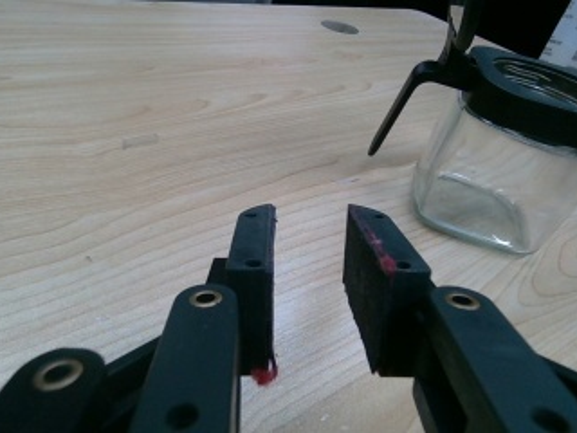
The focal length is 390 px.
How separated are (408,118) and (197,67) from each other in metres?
0.181

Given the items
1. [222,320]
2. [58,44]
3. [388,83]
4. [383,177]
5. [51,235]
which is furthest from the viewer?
[388,83]

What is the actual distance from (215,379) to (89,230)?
0.470 feet

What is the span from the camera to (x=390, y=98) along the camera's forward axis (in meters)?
0.354

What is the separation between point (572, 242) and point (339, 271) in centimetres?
15.7

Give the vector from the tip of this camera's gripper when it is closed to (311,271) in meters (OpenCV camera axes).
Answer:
(0.005, 0.018, 0.067)

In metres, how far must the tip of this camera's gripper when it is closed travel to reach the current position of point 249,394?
0.059

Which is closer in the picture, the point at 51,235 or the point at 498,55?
the point at 51,235

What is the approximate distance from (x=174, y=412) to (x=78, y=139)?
0.211 meters

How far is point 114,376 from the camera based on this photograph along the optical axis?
0.061m

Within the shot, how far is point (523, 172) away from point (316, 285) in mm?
111

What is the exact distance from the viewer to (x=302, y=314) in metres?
0.161

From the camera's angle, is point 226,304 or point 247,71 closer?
point 226,304

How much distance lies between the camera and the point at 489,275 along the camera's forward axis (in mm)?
204

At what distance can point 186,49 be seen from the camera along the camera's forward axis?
1.136ft

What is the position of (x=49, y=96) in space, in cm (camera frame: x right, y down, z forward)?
(-15.4, -7.7, 24.5)

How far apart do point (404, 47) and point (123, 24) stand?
1.060 feet

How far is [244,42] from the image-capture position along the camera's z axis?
38.8 centimetres

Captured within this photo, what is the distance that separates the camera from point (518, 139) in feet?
0.585

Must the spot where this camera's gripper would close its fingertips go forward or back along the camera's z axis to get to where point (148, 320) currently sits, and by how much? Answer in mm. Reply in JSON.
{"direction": "forward", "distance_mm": 31}

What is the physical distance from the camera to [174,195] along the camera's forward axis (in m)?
0.199

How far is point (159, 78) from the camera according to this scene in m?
0.294

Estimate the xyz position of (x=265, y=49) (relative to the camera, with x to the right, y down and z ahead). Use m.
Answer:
(-0.023, -0.165, 0.386)

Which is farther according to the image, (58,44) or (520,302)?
(58,44)

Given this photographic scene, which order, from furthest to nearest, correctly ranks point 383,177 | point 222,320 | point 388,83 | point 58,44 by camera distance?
point 388,83
point 58,44
point 383,177
point 222,320

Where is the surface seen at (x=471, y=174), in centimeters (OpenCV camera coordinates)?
(9.0, -2.1, 19.7)

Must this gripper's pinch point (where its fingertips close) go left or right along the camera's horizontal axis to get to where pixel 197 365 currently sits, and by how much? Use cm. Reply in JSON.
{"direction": "left", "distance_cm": 1.8}
